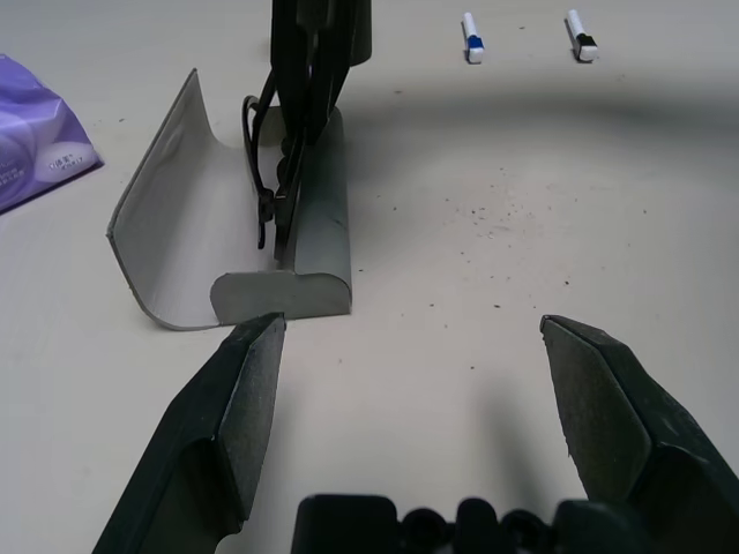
How far does the camera sit from the surface at (193, 245) in cm?
23.0 cm.

Estimate depth: the surface at (337, 412). I need it in cm.
16.0 cm.

Find the distance between the surface at (435, 405) and the camera. I need it in cm.
15.9 cm.

Going by depth from the camera, is the surface at (733, 495) the nearer one relative to the surface at (331, 185)? Yes or no?
Yes.

